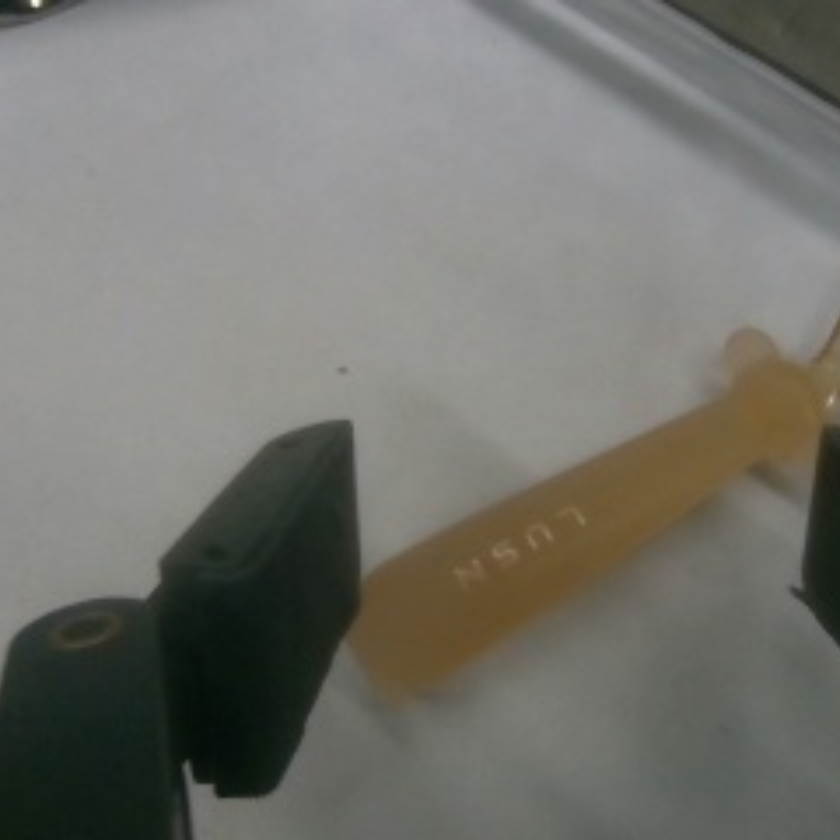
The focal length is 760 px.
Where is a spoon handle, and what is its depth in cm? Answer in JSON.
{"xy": [449, 596], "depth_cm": 10.3}
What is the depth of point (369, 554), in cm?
12.1
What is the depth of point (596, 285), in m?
0.14
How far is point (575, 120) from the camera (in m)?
0.15
